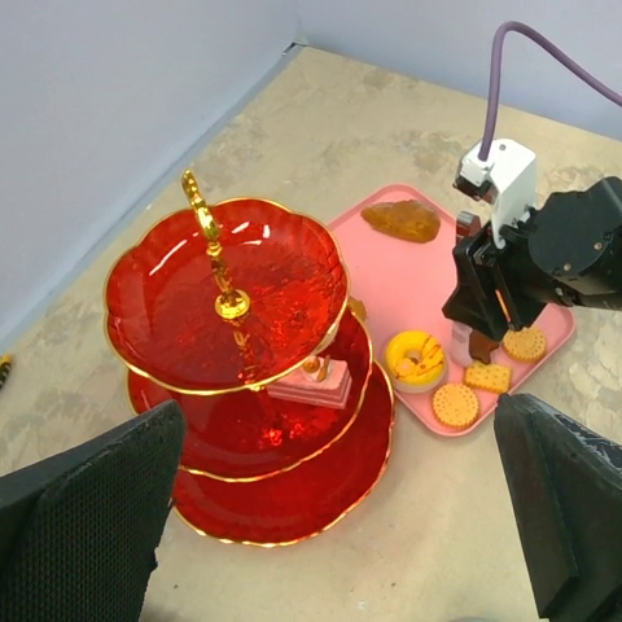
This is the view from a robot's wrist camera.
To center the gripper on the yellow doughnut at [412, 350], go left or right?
I'm going with right.
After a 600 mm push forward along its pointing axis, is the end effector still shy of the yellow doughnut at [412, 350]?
No.
